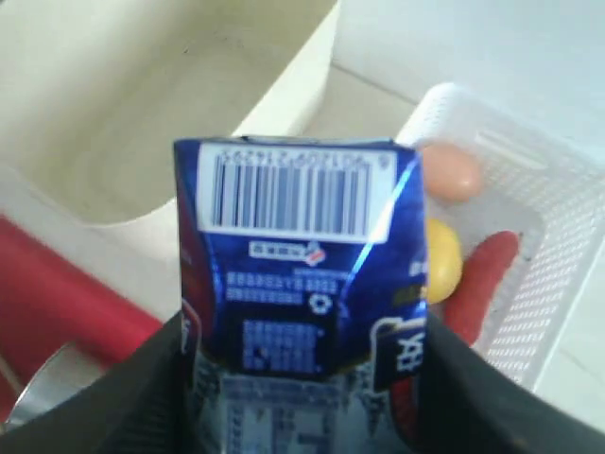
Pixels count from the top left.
- depth to the blue-white milk carton near x=297, y=273: 7.9 cm
